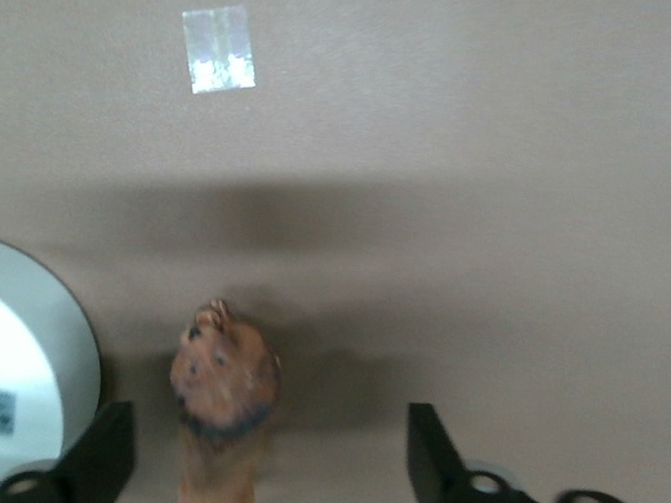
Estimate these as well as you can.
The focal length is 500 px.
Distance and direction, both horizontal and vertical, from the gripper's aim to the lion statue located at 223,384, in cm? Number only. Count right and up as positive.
[-1.1, +2.3]
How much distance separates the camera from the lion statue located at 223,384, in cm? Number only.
13.5
